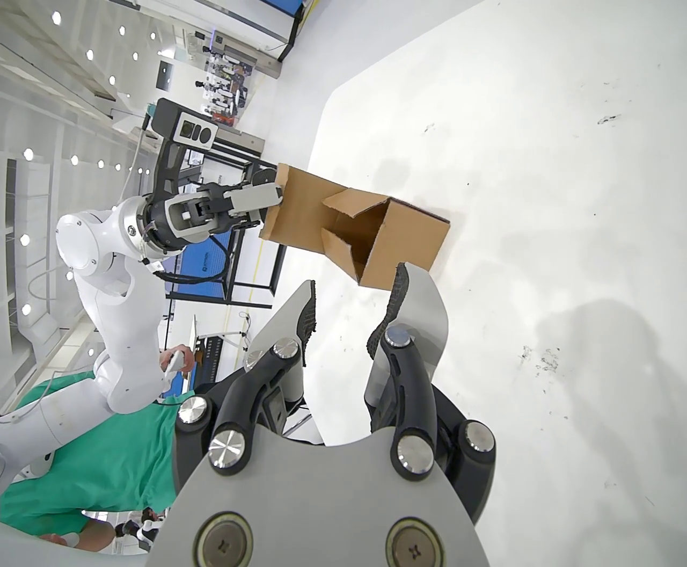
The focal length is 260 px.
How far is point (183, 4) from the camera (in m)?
2.747
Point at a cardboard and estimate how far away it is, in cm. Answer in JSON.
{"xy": [366, 233], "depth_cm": 30.1}
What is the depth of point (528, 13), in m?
0.200
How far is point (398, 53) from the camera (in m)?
0.368
